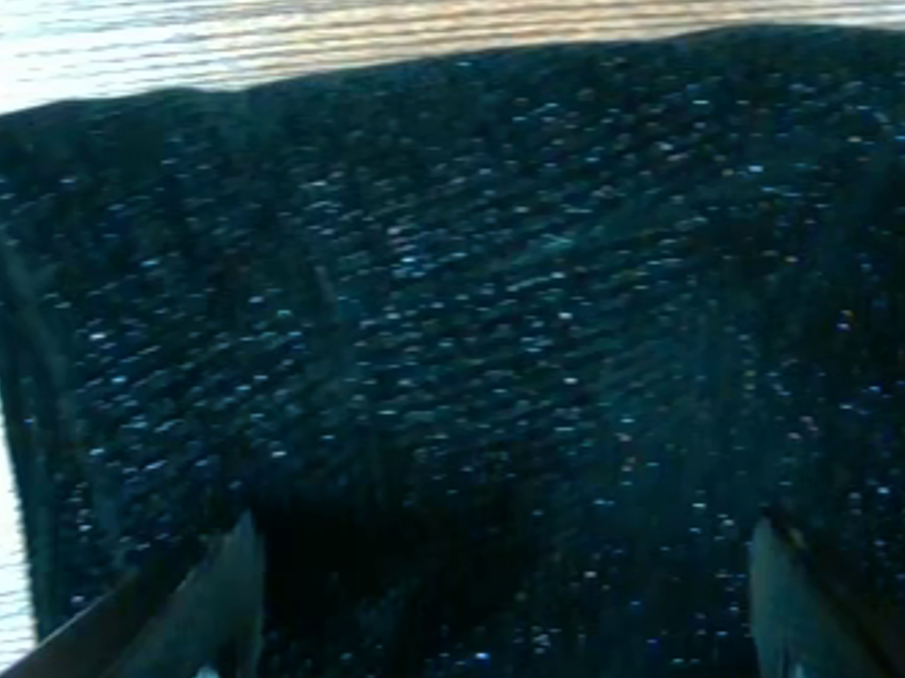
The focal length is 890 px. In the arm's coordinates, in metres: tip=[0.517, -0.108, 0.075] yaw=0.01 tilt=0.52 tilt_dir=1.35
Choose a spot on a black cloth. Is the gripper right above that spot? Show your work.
Black cloth: pixel (508, 306)
Spot straight below the gripper: (459, 439)
Error right in the image ≈ 0.009 m
Error up in the image ≈ 0.024 m
Image right, in the arm's axes = (cos(yaw), sin(yaw)) = (cos(0.01), sin(0.01)) = (1.000, 0.010)
Image up, in the arm's axes = (-sin(yaw), cos(yaw)) = (-0.010, 1.000)
Move = error right × image right + error up × image up = 0.009 × (1.000, 0.010) + 0.024 × (-0.010, 1.000) = (0.009, 0.024) m
Target = tip + move = (0.517, -0.108) + (0.009, 0.024) = (0.526, -0.084) m
Distance to move = √(0.009² + 0.024²) = 0.026 m
Lined up (within 0.02 m)? 0.026 ≥ 0.02, so no
